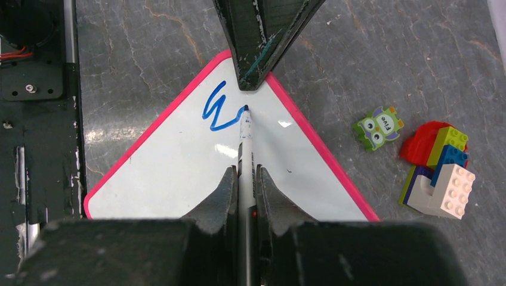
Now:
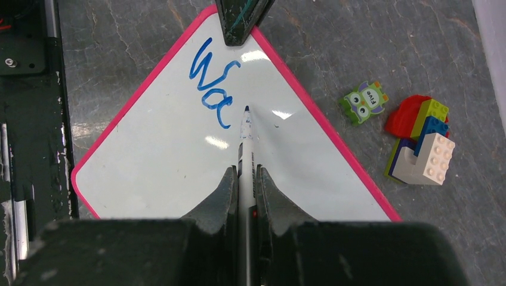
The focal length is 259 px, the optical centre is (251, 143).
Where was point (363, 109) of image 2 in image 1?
[377, 136]
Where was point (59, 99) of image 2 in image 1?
[75, 123]
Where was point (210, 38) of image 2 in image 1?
[224, 81]
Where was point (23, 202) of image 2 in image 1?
[37, 225]
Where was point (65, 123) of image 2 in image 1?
[80, 147]
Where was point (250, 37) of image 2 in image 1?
[265, 83]
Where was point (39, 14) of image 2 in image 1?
[59, 41]
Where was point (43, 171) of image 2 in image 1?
[57, 195]
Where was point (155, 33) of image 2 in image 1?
[169, 57]
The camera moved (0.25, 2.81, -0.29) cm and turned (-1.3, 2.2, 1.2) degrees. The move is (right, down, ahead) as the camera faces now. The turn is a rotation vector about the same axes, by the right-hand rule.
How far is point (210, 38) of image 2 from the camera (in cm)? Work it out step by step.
In image 1: (224, 81)
Lens distortion: small
Without the rotation = (224, 81) rotated by (1.3, -2.2, -1.2) degrees = (212, 75)
Shift in y = 75 - 38 = 37 px
Pixels from centre = 75 - 143 = -68 px
Depth = (focal length × move down - pixels from centre × move ahead) / shift = (259 × 2.81 - (-68) × (-0.29)) / 37 = (727.79 - 19.72) / 37 = 708.07 / 37 = 19.1 cm
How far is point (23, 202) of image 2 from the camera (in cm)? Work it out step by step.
In image 1: (37, 225)
Lens distortion: small
Without the rotation = (37, 225) rotated by (1.3, -2.2, -1.2) degrees = (23, 226)
Shift in y = 226 - 202 = 24 px
Pixels from centre = 226 - 143 = 83 px
Depth = (focal length × move down - pixels from centre × move ahead) / shift = (259 × 2.81 - 83 × (-0.29)) / 24 = (727.79 - (-24.07)) / 24 = 751.86 / 24 = 31.3 cm
